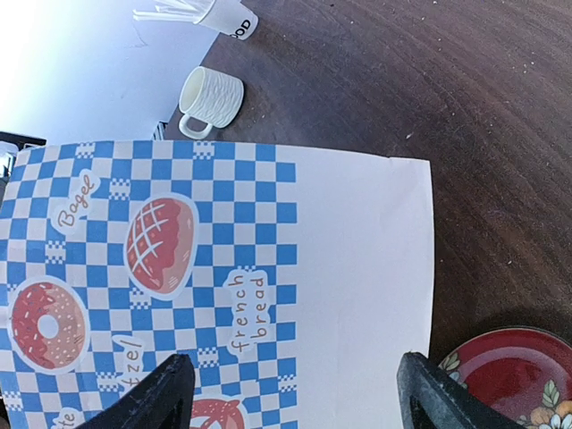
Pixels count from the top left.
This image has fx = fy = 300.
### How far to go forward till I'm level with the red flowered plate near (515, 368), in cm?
5.1 cm

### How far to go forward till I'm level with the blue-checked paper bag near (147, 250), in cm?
5.9 cm

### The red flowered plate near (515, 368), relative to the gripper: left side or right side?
right

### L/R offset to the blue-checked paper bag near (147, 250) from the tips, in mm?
left 74 mm

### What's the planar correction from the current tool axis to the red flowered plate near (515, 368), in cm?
right 18.5 cm / down 10.4 cm

